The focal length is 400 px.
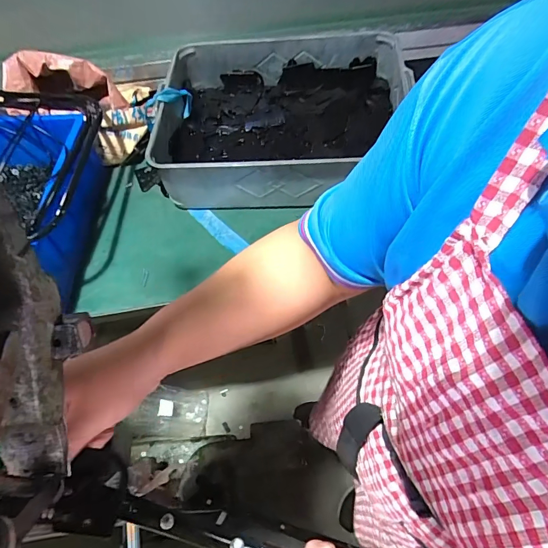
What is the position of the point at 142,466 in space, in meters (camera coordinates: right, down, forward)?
(-0.127, 0.186, 0.388)

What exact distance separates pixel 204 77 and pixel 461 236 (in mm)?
849

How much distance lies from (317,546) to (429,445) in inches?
5.61

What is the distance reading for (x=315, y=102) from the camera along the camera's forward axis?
35.54 inches

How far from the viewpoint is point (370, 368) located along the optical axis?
46.6cm

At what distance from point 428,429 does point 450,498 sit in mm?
46

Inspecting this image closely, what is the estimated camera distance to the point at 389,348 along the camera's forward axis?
0.318 m

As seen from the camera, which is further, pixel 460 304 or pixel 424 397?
pixel 424 397

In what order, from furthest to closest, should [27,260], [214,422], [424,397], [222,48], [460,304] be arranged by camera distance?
[214,422], [222,48], [424,397], [460,304], [27,260]

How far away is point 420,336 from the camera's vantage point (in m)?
0.277

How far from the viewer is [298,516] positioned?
1004 millimetres

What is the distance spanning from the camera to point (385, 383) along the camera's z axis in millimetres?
387

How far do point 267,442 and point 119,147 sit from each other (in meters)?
0.818

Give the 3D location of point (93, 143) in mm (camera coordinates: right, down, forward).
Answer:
(-368, -267, 820)

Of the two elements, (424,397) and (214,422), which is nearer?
(424,397)

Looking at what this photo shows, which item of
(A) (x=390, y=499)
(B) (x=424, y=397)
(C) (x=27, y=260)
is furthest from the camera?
(A) (x=390, y=499)

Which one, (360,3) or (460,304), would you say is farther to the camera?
(360,3)

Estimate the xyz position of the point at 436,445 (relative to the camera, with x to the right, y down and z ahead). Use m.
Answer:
(0.112, 0.118, 0.277)

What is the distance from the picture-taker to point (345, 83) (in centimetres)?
89.9

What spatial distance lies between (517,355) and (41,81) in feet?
3.093

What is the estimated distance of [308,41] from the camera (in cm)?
85.6

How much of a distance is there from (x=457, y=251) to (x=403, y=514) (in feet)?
0.951

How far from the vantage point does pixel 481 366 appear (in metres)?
0.225
